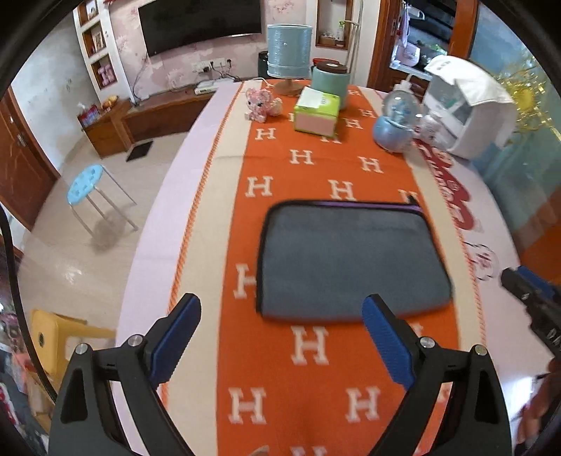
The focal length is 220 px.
| estimated depth of the orange H-patterned runner at [309, 350] (centimetres) | 24.5 |
| more distant of the pink toy at [261, 104] / the grey towel at [354, 259] | pink toy |
| depth at point [353, 154] (centimetres) | 43.3 |
| lens-to-blue lamp at [289, 52] distance (centimetres) | 45.5 |
| estimated depth of point [122, 114] (centimetres) | 147.9 |
